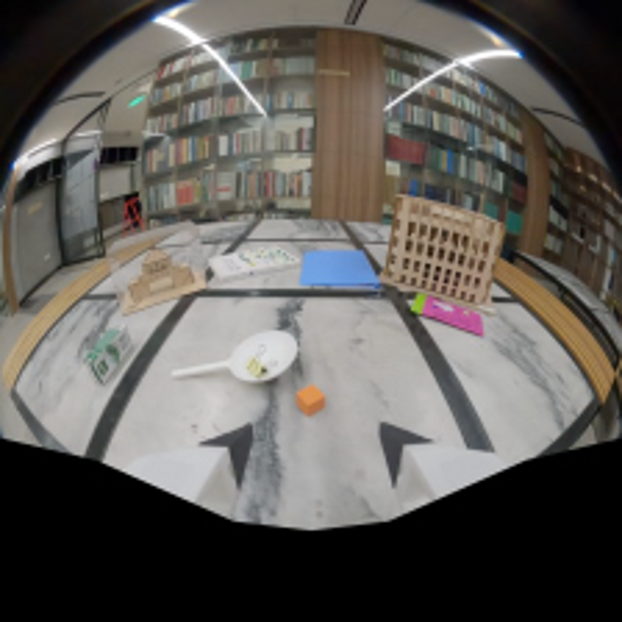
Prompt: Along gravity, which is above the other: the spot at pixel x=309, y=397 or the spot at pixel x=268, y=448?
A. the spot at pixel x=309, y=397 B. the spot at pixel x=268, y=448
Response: A

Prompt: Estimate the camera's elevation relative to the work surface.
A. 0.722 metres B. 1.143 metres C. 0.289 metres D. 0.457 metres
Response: C

